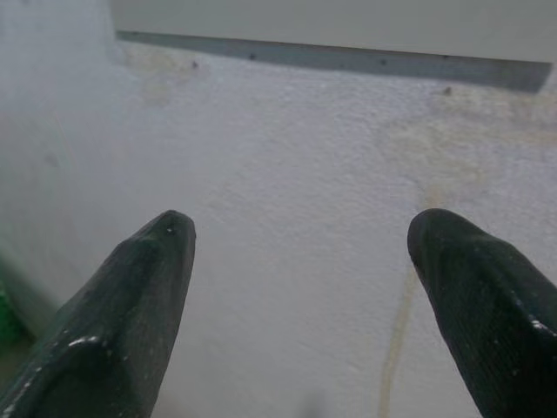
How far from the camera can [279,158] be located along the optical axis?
0.795 ft

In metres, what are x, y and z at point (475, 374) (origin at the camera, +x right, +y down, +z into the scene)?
(0.040, 0.035, 0.071)

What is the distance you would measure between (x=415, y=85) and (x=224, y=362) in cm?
35.2

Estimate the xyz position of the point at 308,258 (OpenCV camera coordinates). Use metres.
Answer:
(0.022, 0.041, 0.260)

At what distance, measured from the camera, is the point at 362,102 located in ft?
0.632

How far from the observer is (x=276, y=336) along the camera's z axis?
31.9cm

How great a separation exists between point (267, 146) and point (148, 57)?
0.132 metres

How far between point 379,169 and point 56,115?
406 mm

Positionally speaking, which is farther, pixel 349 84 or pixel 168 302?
pixel 349 84

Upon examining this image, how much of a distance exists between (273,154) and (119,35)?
0.178 m

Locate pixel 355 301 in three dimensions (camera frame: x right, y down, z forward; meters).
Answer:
(0.054, 0.070, 0.247)

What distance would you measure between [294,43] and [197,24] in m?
0.081

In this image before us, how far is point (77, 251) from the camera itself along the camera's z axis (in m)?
0.556

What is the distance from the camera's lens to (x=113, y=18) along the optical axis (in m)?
0.296

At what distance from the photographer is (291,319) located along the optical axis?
298mm

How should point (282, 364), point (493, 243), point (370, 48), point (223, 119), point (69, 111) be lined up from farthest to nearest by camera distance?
point (69, 111)
point (282, 364)
point (223, 119)
point (370, 48)
point (493, 243)

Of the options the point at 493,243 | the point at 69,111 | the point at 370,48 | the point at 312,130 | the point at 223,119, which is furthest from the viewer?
the point at 69,111

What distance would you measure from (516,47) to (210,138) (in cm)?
20.1

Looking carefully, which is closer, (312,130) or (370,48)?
(370,48)

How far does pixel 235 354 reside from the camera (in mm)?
376

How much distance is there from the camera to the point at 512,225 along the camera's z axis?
6.69 inches

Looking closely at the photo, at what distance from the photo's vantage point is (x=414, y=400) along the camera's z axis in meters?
0.246
